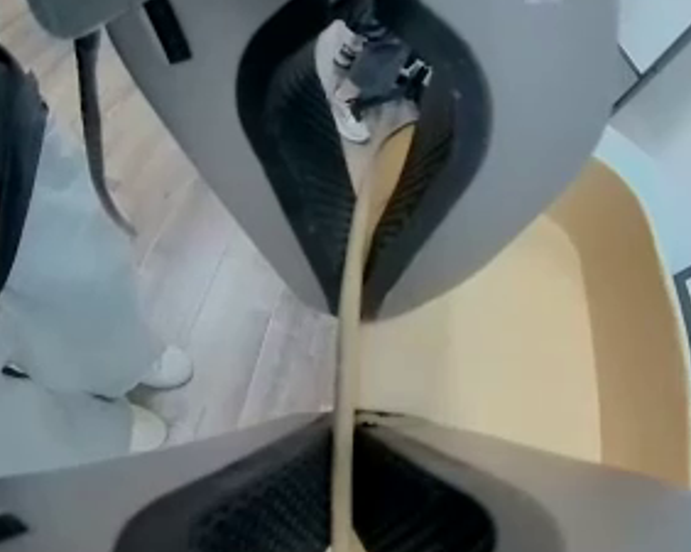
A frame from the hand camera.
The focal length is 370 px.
does the surface at (449, 192) sit closer to the lens than the surface at (422, 6) does
a. No b. Yes
a
Pick the nearer of the surface at (488, 148) and the surface at (226, 285).
a. the surface at (226, 285) b. the surface at (488, 148)
b
closer one? the surface at (562, 23) / the surface at (219, 158)
a. the surface at (219, 158) b. the surface at (562, 23)
b
Between the surface at (552, 168) and the surface at (219, 158), what's the distance?
a. 3.4 inches b. 7.2 inches
a
